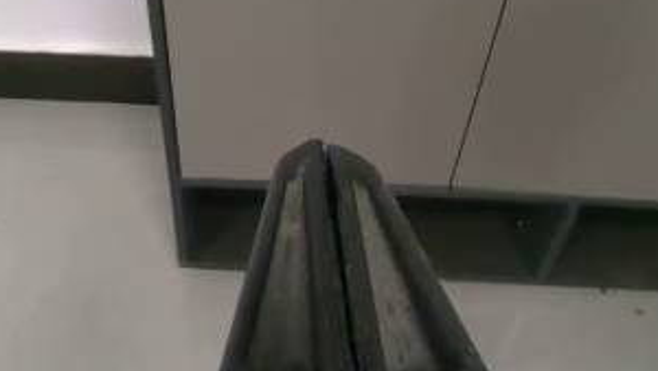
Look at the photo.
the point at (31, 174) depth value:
61.4 centimeters
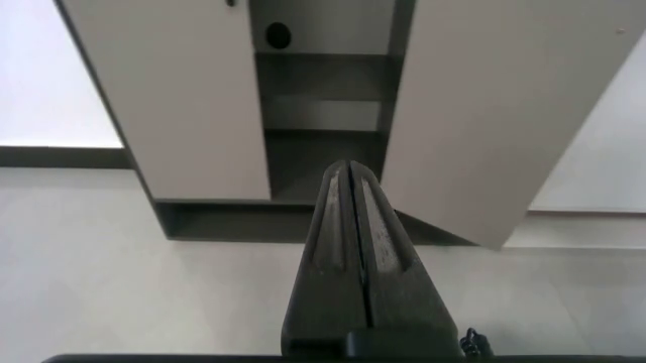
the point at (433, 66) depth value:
35.5 centimeters
